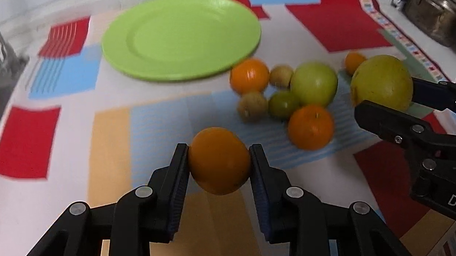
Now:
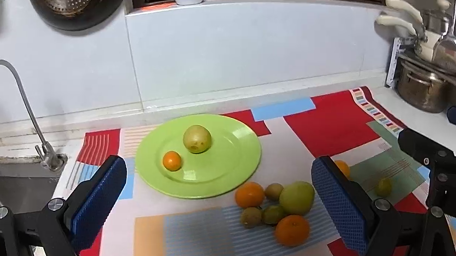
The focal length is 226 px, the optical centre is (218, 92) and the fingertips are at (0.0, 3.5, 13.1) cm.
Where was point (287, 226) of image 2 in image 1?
[307, 120]
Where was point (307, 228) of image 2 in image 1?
[332, 125]
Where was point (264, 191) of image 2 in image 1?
[269, 72]
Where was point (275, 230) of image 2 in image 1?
[288, 127]
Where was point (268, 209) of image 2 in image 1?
[277, 97]
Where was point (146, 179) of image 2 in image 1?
[114, 62]
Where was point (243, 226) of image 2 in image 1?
[241, 119]
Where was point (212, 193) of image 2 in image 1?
[196, 71]
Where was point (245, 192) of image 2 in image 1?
[243, 70]
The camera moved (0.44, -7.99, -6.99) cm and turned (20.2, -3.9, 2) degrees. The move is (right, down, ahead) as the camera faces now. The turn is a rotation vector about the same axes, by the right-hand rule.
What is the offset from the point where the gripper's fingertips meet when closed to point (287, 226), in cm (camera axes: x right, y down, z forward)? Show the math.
Same point in image 1: (307, 120)
Lens distortion: too large to triangulate
Depth by eye ≈ 22.0 cm
Right of the camera ≈ 8.0 cm
Down from the camera ≈ 15.6 cm
Offset = (right, down, depth) − fingertips = (8.0, 15.6, 22.0) − (0.0, 3.5, 13.1) = (8.0, 12.1, 8.9) cm
Between the fingers? no
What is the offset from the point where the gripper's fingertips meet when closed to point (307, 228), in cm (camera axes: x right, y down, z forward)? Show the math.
Same point in image 1: (332, 125)
Lens distortion: too large to triangulate
Depth by eye ≈ 21.8 cm
Right of the camera ≈ 10.6 cm
Down from the camera ≈ 16.2 cm
Offset = (right, down, depth) − fingertips = (10.6, 16.2, 21.8) − (0.0, 3.5, 13.1) = (10.6, 12.7, 8.7) cm
Between the fingers? no
